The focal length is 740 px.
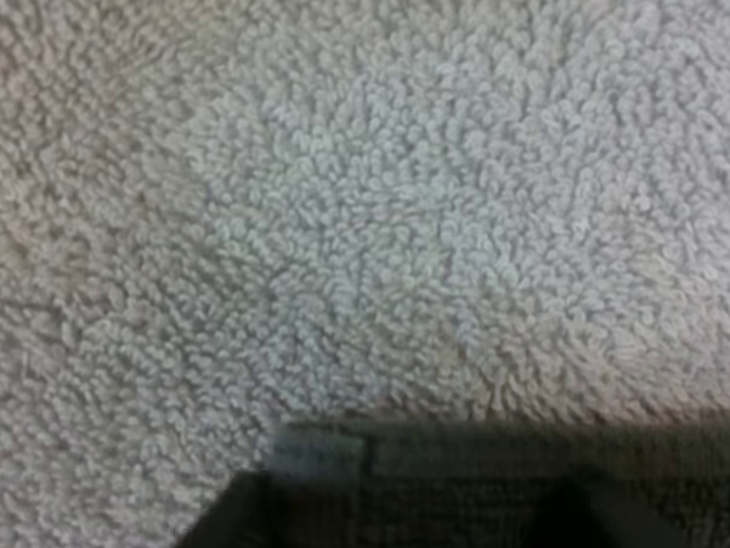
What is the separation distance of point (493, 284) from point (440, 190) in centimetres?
1.4

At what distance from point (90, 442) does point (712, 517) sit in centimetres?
7.6

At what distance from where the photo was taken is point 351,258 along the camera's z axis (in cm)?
9.5

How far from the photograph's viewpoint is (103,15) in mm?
89

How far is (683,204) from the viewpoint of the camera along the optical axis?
0.10 meters

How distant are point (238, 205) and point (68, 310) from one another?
0.082ft

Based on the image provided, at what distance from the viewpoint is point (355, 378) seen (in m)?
0.10

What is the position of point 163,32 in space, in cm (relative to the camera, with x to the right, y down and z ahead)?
(-2.4, -2.9, 9.0)

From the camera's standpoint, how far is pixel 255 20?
0.296 feet

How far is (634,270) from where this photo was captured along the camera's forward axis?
3.83 inches

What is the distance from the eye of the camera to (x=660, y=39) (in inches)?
3.67

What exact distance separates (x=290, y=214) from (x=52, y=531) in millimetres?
52

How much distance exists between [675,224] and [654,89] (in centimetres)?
1.8

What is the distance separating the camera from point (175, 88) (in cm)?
9.1

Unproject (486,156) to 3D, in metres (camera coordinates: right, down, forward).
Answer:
(0.015, -0.015, 0.094)

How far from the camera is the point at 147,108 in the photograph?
0.298 ft

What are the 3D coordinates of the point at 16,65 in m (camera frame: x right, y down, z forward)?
(-0.041, -0.025, 0.089)

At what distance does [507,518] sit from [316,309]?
0.03m
